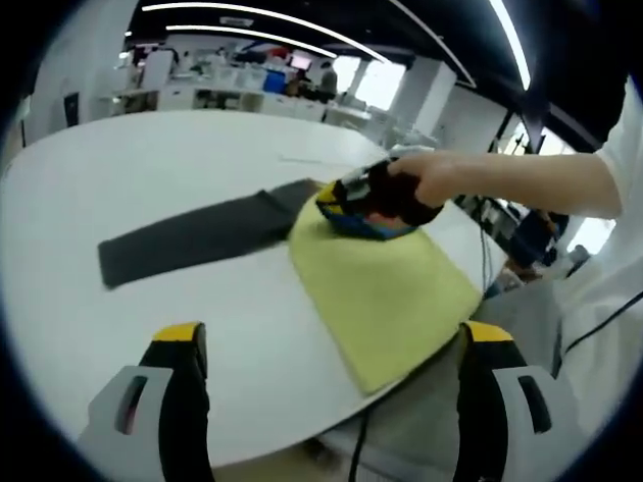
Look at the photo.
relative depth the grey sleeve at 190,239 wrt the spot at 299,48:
-581.4 centimeters
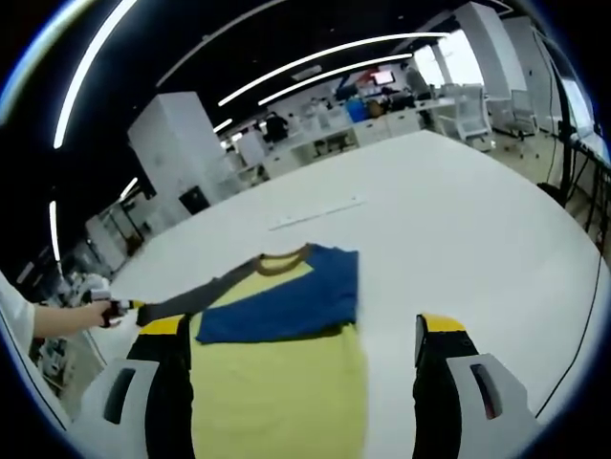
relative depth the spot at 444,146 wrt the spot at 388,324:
37.5 centimeters
